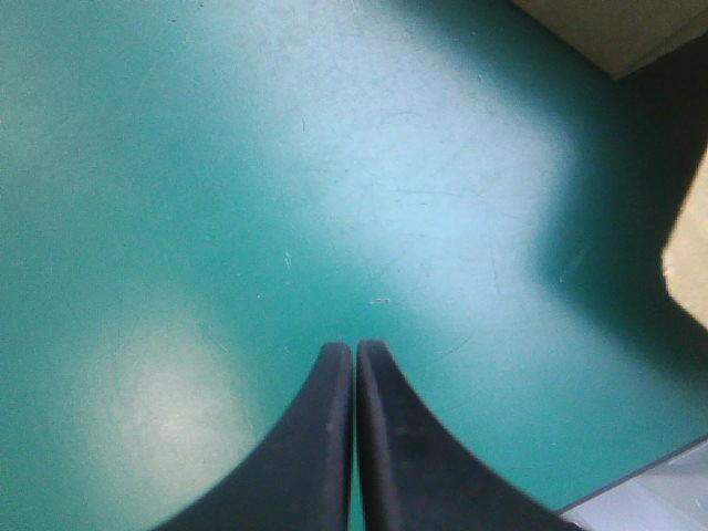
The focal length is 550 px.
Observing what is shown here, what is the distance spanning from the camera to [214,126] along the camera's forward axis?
28.4cm

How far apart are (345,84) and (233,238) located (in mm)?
98

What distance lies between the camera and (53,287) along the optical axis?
281 millimetres

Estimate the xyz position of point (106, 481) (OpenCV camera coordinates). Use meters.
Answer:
(-0.121, 0.122, 0.275)

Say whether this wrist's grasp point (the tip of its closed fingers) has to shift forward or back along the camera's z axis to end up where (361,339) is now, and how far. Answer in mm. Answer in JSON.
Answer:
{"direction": "forward", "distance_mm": 156}

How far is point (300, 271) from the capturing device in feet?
0.91

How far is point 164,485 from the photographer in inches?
10.80

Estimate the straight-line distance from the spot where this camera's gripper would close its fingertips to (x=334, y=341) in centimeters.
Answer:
15.8

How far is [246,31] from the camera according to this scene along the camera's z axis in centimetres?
28.6

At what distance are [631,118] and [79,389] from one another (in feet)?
1.02

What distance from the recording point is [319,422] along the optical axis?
3.29 inches

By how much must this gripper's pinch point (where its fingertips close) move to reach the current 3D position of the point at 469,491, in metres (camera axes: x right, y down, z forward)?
(0.013, -0.001, -0.055)

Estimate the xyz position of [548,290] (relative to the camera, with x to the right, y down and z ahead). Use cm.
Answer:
(9.9, 2.6, 27.5)

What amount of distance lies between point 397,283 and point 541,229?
77 millimetres

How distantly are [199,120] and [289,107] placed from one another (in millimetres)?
47

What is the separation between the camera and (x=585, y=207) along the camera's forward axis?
277 millimetres

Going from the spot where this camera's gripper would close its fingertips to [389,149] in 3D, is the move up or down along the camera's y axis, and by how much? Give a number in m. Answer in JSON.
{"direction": "up", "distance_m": 0.077}

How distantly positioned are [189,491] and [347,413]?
220 millimetres

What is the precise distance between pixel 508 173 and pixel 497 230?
30 mm

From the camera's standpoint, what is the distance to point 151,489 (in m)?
0.27

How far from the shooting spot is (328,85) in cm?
28.4

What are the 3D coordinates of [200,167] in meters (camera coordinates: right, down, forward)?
(-0.077, -0.036, 0.283)
